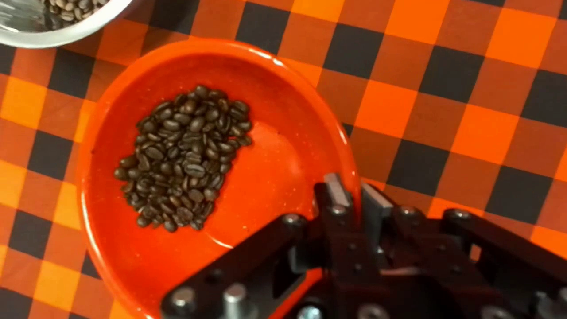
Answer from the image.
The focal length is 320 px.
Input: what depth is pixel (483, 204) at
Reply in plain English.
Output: Pixel (483, 204) is at a depth of 266 millimetres.
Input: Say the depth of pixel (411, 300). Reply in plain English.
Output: Pixel (411, 300) sits 87 millimetres from the camera.
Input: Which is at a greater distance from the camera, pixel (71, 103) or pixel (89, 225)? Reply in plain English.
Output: In this photo, of pixel (71, 103) and pixel (89, 225), the more distant one is pixel (71, 103).
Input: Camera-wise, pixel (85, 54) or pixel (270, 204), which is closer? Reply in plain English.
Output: Pixel (85, 54) and pixel (270, 204) differ in depth, and the closer of them is pixel (270, 204).
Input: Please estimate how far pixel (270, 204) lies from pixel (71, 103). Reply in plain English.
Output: The distance separating pixel (270, 204) and pixel (71, 103) is roughly 226 millimetres.
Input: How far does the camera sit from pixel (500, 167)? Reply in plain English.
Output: The estimated depth of pixel (500, 167) from the camera is 263 millimetres.
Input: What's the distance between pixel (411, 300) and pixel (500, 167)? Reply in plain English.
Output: The real-world distance between pixel (411, 300) and pixel (500, 167) is approximately 229 millimetres.
